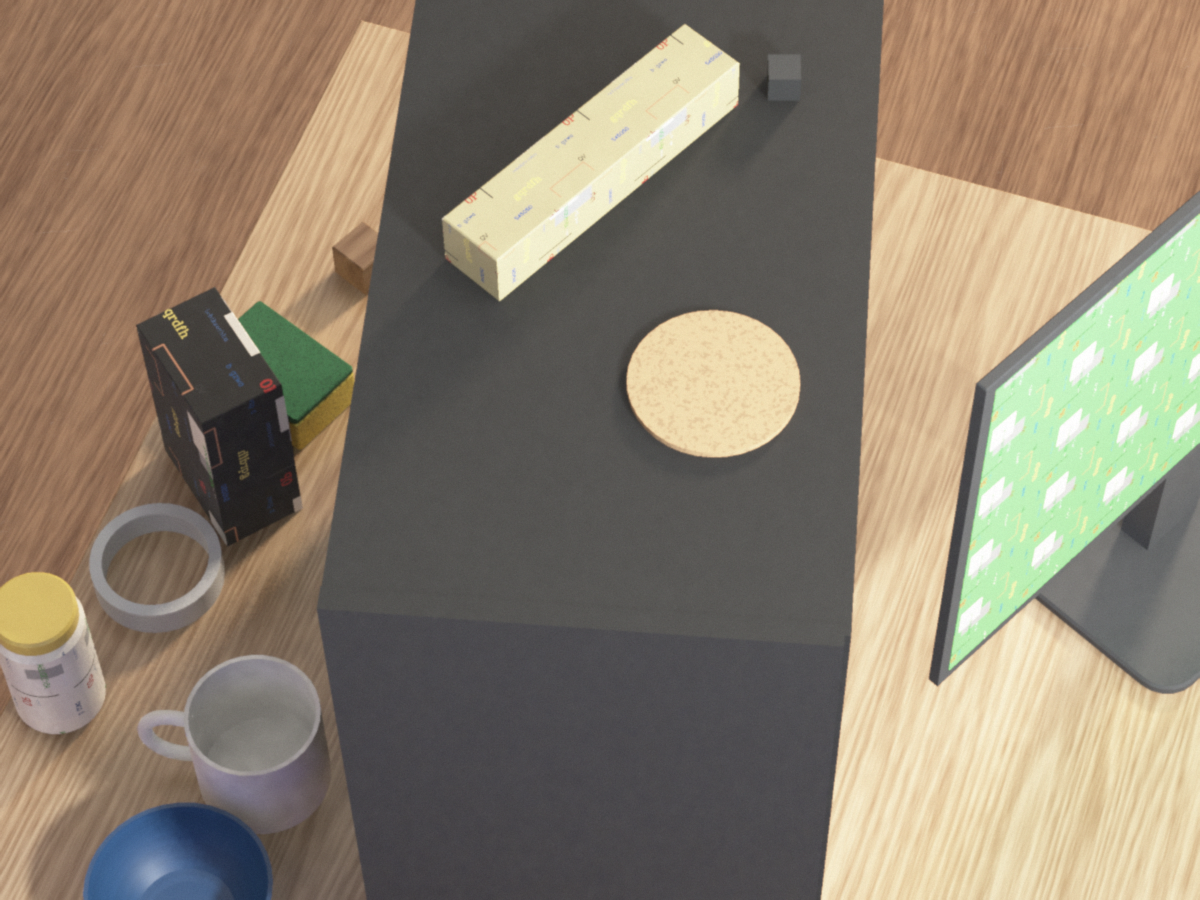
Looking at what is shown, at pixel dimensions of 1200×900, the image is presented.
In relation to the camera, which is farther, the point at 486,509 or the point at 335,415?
the point at 335,415

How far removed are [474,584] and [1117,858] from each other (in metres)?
0.666

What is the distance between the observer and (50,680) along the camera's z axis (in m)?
2.074

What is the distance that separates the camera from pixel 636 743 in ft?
5.530

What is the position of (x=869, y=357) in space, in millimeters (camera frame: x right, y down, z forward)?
(201, -69, 2309)

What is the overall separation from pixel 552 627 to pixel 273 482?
2.111ft

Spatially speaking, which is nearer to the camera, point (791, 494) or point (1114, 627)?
point (791, 494)

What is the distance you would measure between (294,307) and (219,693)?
0.368m

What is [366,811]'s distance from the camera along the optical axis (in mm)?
1785

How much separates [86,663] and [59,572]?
114.9 centimetres

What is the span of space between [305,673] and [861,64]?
642mm

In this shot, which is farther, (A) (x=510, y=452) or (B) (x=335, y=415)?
(B) (x=335, y=415)

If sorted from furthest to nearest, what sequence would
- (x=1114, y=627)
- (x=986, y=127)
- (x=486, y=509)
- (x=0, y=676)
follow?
(x=986, y=127), (x=0, y=676), (x=1114, y=627), (x=486, y=509)

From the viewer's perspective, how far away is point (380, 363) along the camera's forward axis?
5.505ft

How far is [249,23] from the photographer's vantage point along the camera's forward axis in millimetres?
3629

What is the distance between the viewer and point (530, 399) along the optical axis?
1.664m

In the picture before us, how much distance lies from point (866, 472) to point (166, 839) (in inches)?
22.49

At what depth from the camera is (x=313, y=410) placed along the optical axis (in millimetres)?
2248

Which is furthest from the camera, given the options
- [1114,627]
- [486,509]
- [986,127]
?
[986,127]

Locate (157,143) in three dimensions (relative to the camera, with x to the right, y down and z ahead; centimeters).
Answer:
(-50.5, -35.0, 353.2)

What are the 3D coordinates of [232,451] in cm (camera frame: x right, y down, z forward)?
(-25.3, 0.1, 213.6)

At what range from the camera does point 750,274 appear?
1708 millimetres

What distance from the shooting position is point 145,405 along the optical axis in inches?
131.26
